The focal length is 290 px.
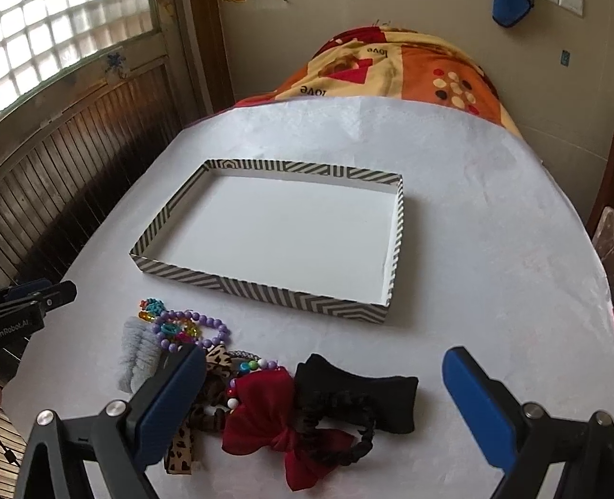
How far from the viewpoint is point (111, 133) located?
521 mm

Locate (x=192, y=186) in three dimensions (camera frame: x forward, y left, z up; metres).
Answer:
(0.444, 0.188, 0.104)

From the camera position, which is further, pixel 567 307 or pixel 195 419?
pixel 567 307

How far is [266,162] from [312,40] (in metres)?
0.513

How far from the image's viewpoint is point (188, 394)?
0.092m

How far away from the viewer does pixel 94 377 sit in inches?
9.88

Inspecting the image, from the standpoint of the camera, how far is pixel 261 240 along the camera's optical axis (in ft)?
1.227

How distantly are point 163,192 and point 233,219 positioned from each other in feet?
0.617

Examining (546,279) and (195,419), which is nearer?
(195,419)

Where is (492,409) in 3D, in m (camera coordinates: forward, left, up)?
(0.064, -0.055, -0.047)

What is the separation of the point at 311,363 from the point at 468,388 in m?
0.174

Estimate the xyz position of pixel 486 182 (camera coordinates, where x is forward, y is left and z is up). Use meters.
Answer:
(0.416, -0.302, 0.118)

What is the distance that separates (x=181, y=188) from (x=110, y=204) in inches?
12.14

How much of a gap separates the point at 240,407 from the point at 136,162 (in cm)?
66.4

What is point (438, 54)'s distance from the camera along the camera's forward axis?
1.794ft

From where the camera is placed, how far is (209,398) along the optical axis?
0.217m

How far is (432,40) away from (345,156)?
0.459 metres

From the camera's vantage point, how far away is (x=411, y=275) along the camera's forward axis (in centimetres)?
31.8

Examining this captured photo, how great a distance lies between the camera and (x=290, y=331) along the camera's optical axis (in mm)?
284

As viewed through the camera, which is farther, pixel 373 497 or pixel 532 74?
pixel 532 74

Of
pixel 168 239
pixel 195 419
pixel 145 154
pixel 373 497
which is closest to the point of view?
pixel 373 497

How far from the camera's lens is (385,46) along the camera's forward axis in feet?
1.929

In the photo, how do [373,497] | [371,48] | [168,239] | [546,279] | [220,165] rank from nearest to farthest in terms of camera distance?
[373,497] → [546,279] → [168,239] → [220,165] → [371,48]
